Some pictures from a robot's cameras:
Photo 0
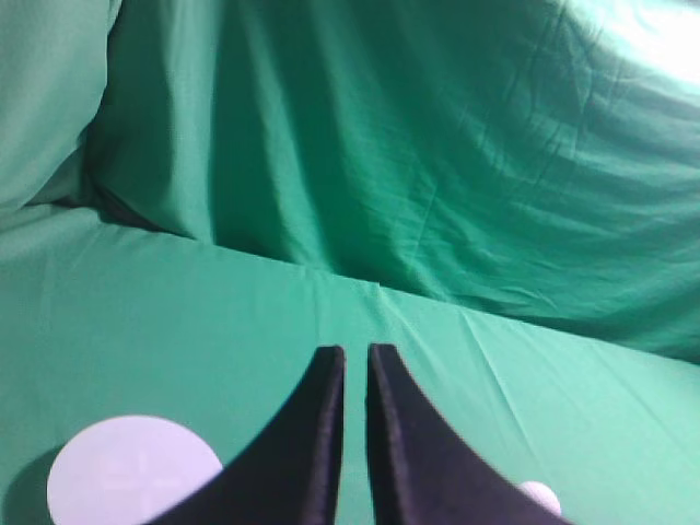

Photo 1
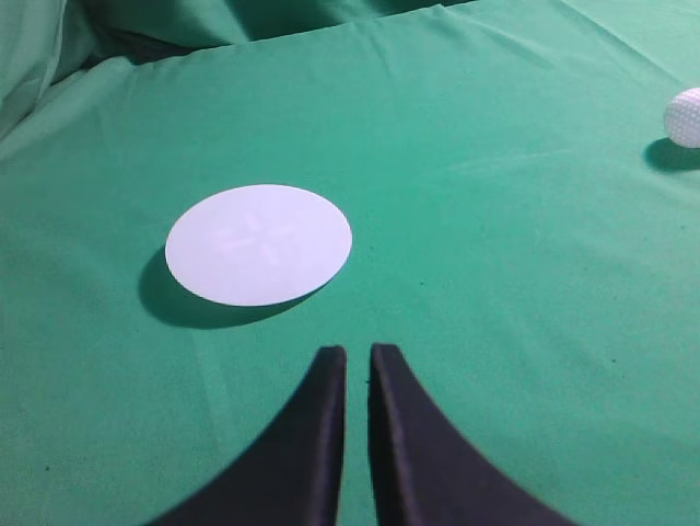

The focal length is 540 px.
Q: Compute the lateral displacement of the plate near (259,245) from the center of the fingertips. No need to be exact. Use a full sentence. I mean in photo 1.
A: The arm's lateral step to align the jaws with the plate near (259,245) is 6 centimeters to the left.
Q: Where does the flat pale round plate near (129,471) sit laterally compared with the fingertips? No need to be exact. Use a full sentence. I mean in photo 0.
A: The lateral shift required before the jaws line up with the flat pale round plate near (129,471) is 15 centimeters to the left.
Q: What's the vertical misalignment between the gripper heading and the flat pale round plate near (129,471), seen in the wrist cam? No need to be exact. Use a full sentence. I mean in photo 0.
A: Viewed through the wrist-mounted camera, the flat pale round plate near (129,471) is displaced vertically from the gripper's boresight by 21 centimeters down.
